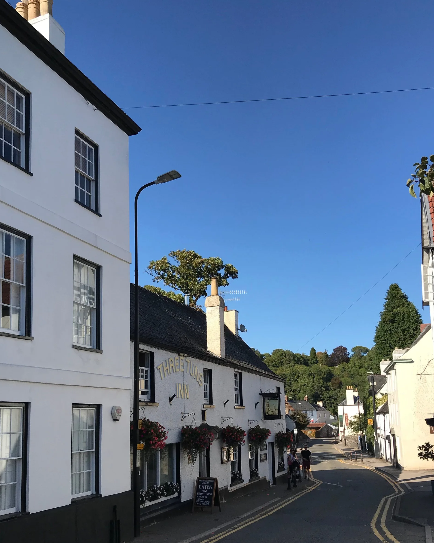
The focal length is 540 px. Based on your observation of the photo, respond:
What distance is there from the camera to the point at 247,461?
80.2ft

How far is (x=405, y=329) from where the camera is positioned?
7400 cm

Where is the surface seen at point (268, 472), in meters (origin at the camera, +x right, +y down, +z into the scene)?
(2.73, 10.57, 28.21)

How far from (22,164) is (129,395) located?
240 inches

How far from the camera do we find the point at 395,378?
37.6 meters

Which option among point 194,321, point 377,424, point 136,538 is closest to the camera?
point 136,538

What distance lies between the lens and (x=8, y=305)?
32.4 feet

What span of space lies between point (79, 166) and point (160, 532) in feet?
31.0

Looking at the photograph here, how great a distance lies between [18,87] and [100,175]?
3110 mm

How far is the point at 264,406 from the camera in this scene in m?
27.7

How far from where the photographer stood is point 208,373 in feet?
70.0

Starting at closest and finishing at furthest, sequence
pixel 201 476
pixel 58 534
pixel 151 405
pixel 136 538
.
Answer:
1. pixel 58 534
2. pixel 136 538
3. pixel 151 405
4. pixel 201 476

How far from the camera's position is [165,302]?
76.9 feet

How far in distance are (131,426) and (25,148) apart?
24.9ft

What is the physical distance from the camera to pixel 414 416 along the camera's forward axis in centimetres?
3630

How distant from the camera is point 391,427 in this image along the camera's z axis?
42892mm

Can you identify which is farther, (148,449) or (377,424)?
(377,424)

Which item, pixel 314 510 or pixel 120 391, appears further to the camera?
pixel 314 510

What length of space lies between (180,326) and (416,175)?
53.5 ft

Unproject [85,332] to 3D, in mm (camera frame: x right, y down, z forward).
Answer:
(-2980, 1380, 12207)

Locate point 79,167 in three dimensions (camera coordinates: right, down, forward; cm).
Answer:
(-325, -246, 1268)

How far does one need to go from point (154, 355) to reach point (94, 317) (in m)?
4.36
